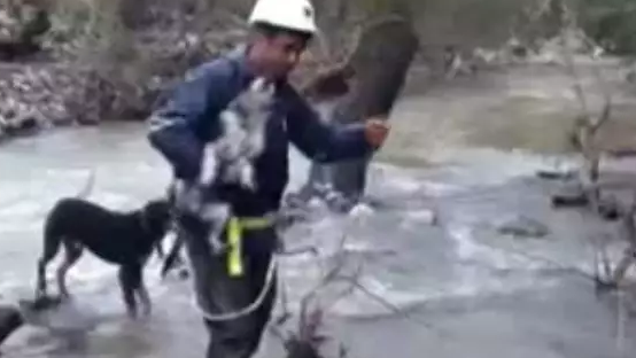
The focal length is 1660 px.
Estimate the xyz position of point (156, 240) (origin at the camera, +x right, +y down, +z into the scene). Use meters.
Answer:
(-1.01, 0.39, 10.41)

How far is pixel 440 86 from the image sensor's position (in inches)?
1107

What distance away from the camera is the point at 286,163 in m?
8.03

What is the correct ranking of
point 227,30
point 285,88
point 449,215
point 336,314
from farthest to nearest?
point 227,30 → point 449,215 → point 336,314 → point 285,88

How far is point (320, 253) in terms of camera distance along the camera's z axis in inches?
520

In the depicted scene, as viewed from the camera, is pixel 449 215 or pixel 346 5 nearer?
pixel 449 215

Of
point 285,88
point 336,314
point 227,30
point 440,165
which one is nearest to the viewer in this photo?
point 285,88

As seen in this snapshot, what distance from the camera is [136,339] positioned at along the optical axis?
1027 centimetres

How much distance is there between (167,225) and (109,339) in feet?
2.60

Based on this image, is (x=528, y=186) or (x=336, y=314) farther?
(x=528, y=186)

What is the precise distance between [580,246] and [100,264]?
12.9ft

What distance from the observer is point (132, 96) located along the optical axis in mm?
23440

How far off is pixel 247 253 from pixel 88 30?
1896 cm

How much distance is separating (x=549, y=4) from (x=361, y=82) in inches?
101

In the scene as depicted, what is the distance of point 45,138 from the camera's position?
20963mm

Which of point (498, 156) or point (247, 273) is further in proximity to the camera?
point (498, 156)

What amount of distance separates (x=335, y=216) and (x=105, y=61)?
32.6 ft

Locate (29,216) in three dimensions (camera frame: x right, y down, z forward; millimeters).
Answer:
(-2590, 336, 14940)

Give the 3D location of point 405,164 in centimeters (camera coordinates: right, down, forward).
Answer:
(101, -16, 1914)

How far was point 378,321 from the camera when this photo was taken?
35.9 feet

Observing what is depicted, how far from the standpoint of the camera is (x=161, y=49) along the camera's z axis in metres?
25.9

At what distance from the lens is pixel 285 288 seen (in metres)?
11.4

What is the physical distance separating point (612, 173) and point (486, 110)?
24.6ft
